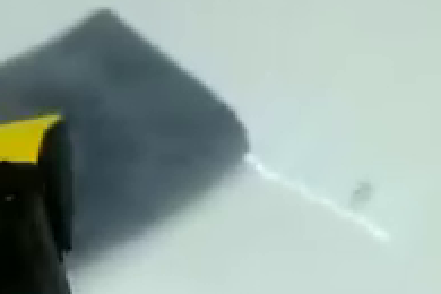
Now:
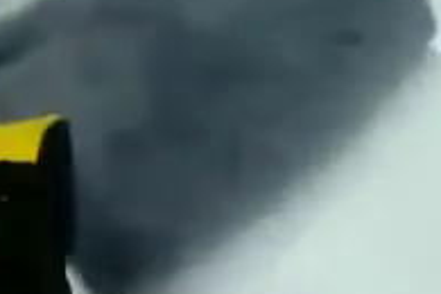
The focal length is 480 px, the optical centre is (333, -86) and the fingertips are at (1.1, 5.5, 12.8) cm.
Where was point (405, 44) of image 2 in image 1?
[222, 158]
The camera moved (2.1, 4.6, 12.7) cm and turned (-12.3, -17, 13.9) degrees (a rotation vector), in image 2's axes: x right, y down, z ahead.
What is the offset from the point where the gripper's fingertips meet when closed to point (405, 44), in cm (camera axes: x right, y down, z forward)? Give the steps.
Same point in image 1: (222, 158)
Lens distortion: too large to triangulate
Depth by eye ≈ 20.5 cm
Right of the camera ≈ 3.2 cm
Down from the camera ≈ 5.7 cm
From the fingertips = (right, down, depth) − fingertips = (3.2, 5.7, 20.5) − (1.1, 5.5, 12.8) = (2.1, 0.2, 7.7) cm
Between the fingers? no
